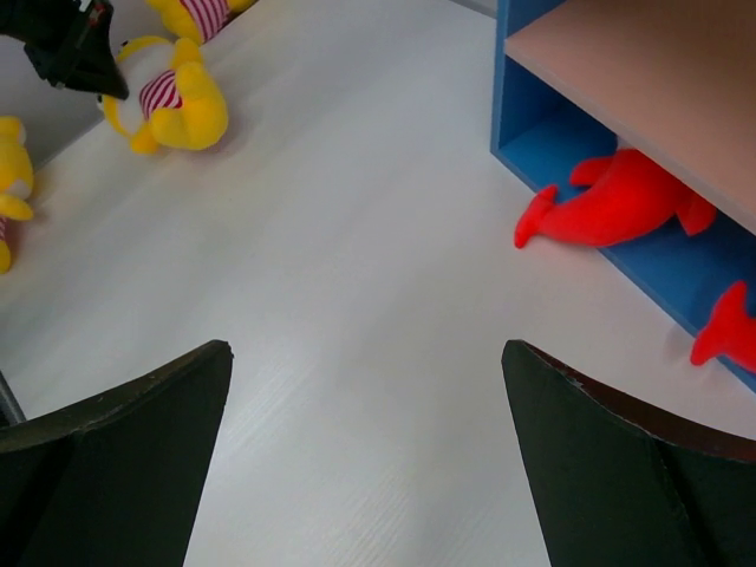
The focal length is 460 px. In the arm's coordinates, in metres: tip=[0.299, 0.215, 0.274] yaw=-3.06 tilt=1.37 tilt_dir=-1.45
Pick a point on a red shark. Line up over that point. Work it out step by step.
Red shark: at (633, 195)
Where the gripper would land: (422, 463)
Error right in the picture ≈ 0.183 m
Error up in the picture ≈ 0.188 m
Picture right, in the arm's axes = (cos(yaw), sin(yaw)) = (cos(-3.06), sin(-3.06)) = (-0.997, -0.082)
Picture up, in the arm's axes = (-sin(yaw), cos(yaw)) = (0.082, -0.997)
Move = error right * picture right + error up * picture up = 0.183 * (-0.997, -0.082) + 0.188 * (0.082, -0.997) = (-0.167, -0.202) m
Goal = tip + move = (0.299, 0.215) + (-0.167, -0.202) = (0.132, 0.013) m
Length of the move = sqrt((-0.167)^2 + (-0.202)^2) = 0.262 m
Lined up before the move (within 0.02 m)? 0.262 >= 0.02, so no
